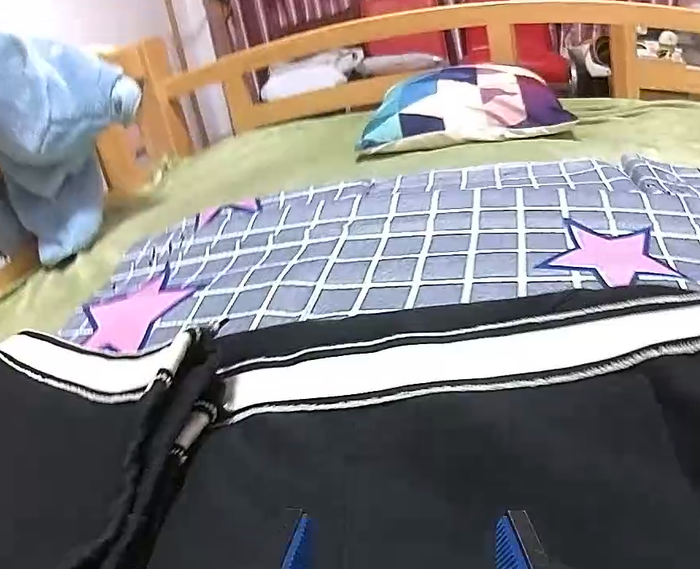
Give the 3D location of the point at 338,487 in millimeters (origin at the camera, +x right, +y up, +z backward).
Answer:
(-7, -96, -220)

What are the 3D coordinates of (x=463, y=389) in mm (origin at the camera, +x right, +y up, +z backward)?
(60, -54, -250)

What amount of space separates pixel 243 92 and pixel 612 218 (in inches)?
40.55

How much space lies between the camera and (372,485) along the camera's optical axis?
0.710 feet

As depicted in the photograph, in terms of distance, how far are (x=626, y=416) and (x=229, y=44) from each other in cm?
280.3

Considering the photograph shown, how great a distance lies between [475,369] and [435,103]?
0.653 metres

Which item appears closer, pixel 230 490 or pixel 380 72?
pixel 230 490

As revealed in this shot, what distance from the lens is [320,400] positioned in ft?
0.890

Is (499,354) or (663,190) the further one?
(663,190)

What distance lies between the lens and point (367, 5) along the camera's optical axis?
2122 mm

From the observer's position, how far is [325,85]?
1.960 meters

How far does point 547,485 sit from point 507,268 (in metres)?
0.227

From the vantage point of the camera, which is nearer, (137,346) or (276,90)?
(137,346)

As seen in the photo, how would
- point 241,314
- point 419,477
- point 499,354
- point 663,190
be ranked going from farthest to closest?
point 663,190
point 241,314
point 499,354
point 419,477

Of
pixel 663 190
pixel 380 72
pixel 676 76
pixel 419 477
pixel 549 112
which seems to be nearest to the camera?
pixel 419 477

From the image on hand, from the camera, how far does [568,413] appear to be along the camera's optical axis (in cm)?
22.1

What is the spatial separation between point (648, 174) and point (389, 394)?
18.74 inches

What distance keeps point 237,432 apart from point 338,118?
3.206 feet

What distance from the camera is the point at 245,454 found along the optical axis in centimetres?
25.2

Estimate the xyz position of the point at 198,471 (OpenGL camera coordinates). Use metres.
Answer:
(-0.087, -0.099, -0.250)

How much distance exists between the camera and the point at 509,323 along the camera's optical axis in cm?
27.5

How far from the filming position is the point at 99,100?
0.782 meters

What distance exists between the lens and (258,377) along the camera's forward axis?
11.83 inches
